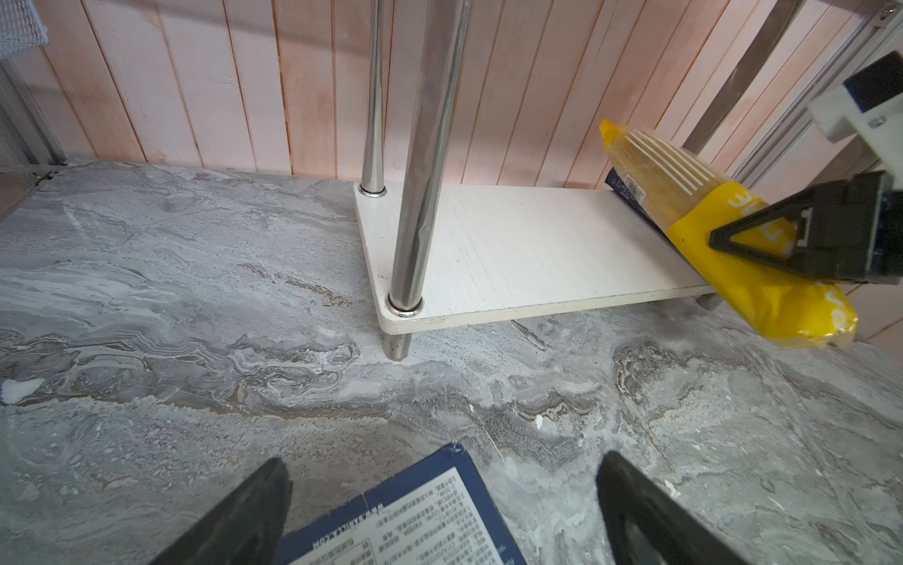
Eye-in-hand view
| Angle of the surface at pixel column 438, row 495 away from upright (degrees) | 85 |
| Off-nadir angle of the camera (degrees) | 48 |
